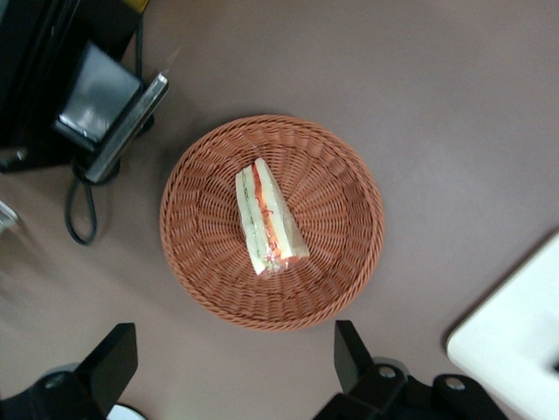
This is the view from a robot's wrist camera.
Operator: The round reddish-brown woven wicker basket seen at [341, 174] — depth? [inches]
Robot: 17.9 in.
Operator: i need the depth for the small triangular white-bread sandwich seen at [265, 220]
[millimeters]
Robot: 397 mm.
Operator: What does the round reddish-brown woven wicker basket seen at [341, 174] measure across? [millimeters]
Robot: 293 mm.
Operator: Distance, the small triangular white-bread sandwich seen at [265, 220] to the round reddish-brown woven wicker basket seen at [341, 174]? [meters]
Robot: 0.128 m.
